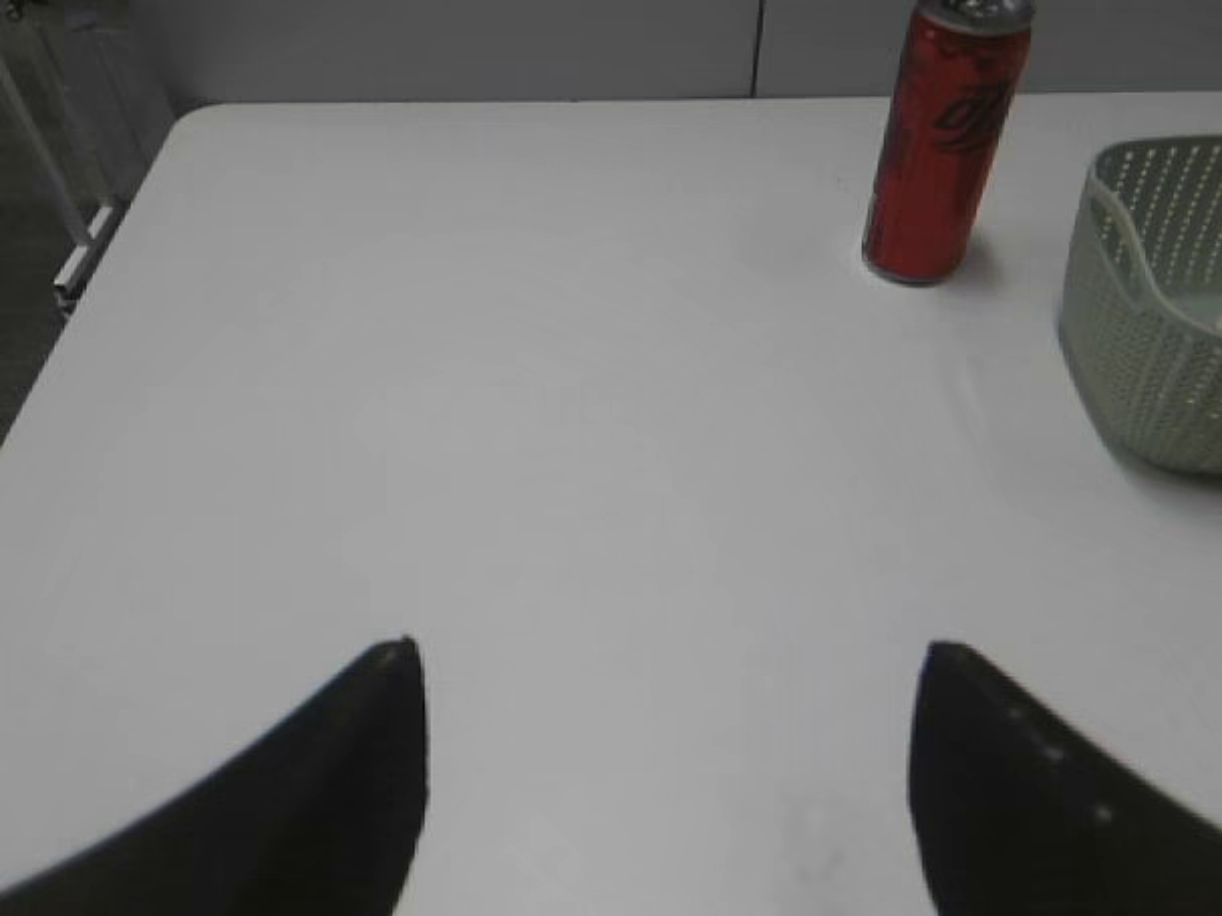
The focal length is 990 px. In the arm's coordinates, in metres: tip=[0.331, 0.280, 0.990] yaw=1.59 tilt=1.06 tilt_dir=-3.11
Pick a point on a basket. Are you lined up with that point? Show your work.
Basket: pixel (1174, 311)
Spot straight below the gripper: below the picture
Offset right in the picture ≈ 0.206 m
Offset up in the picture ≈ 0.255 m
Picture right, in the arm's axes = (cos(yaw), sin(yaw)) = (cos(1.59), sin(1.59)) = (-0.019, 1.000)
Picture up, in the arm's axes = (-sin(yaw), cos(yaw)) = (-1.000, -0.019)
Move = offset right · picture right + offset up · picture up = 0.206 · (-0.019, 1.000) + 0.255 · (-1.000, -0.019) = (-0.259, 0.201) m
New position = tip + move = (0.331, 0.280) + (-0.259, 0.201) = (0.072, 0.481) m
Distance to move = √((-0.259)² + 0.201²) = 0.328 m
Lined up (within 0.02 m)? 0.328 ≥ 0.02, so no
